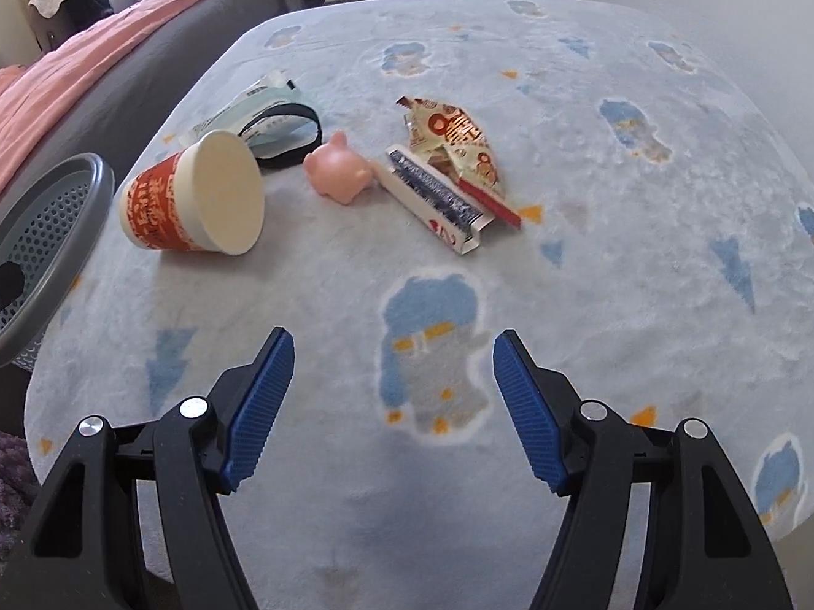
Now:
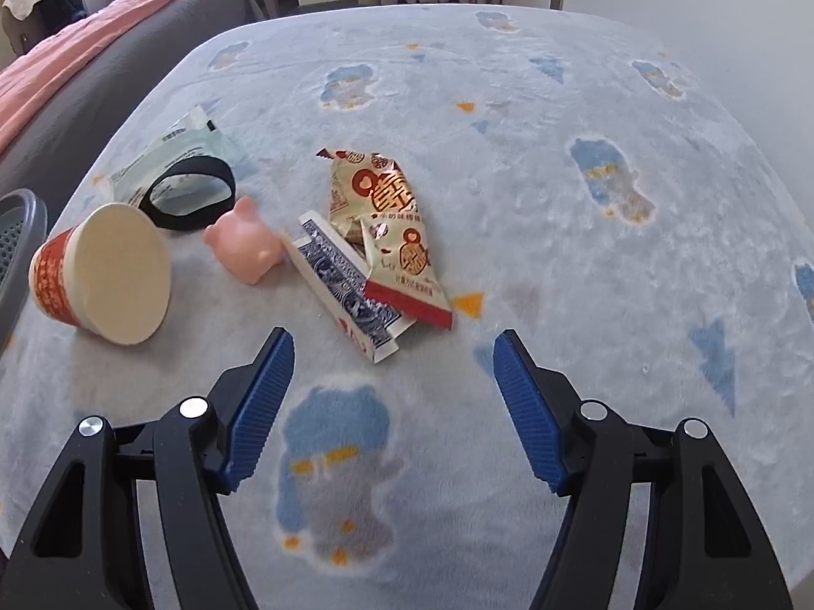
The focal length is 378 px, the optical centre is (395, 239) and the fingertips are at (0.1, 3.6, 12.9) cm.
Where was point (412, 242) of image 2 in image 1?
[484, 162]
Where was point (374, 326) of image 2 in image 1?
[460, 224]
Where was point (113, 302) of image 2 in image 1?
[221, 214]
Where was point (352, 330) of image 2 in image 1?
[442, 227]
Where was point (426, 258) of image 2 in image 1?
[496, 176]
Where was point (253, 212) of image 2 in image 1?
[346, 144]
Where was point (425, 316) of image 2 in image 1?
[501, 214]
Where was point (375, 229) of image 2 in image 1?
[455, 151]
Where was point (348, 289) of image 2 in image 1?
[436, 199]
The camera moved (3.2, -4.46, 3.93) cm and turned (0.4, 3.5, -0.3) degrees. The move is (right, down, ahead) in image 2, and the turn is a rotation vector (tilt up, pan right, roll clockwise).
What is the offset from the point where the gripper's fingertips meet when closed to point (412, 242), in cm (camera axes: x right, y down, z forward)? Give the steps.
Match in image 1: (484, 162)
Lens distortion: small
Without the rotation = (484, 162) rotated by (-0.4, -3.5, 0.3) degrees = (460, 166)
Parallax in y = 166 - 242 = -76 px
Pixels from centre = 166 - 239 = -73 px
Depth = (focal length * move down - pixels from centre * move ahead) / parallax = (378 * (-4.46) - (-73) * 3.93) / (-76) = (-1685.88 - (-286.89)) / (-76) = -1398.99 / (-76) = 18.4 cm
Right of the camera = (x - centre x) * depth / focal length = (412 - 395) * 18.4 / 378 = 0.8 cm
Down from the camera = (y - centre y) * depth / focal length = (242 - 239) * 18.4 / 378 = 0.1 cm
From the fingertips = (right, down, depth) - fingertips = (0.8, 0.1, 18.4) - (0.1, 3.6, 12.9) = (0.7, -3.5, 5.5) cm
Would the fingertips close on that exact spot? no
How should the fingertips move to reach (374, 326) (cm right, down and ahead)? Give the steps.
Match in image 1: (460, 224)
Lens distortion: small
Without the rotation = (460, 224) rotated by (-0.4, -3.5, 0.3) degrees = (437, 227)
Parallax in y = 227 - 326 = -99 px
Pixels from centre = 227 - 239 = -12 px
Depth = (focal length * move down - pixels from centre * move ahead) / parallax = (378 * (-4.46) - (-12) * 3.93) / (-99) = (-1685.88 - (-47.16)) / (-99) = -1638.72 / (-99) = 16.6 cm
Right of the camera = (x - centre x) * depth / focal length = (374 - 395) * 16.6 / 378 = -0.9 cm
Down from the camera = (y - centre y) * depth / focal length = (326 - 239) * 16.6 / 378 = 3.8 cm
From the fingertips = (right, down, depth) - fingertips = (-0.9, 3.8, 16.6) - (0.1, 3.6, 12.9) = (-1.0, 0.2, 3.7) cm
Would the fingertips close on that exact spot? no
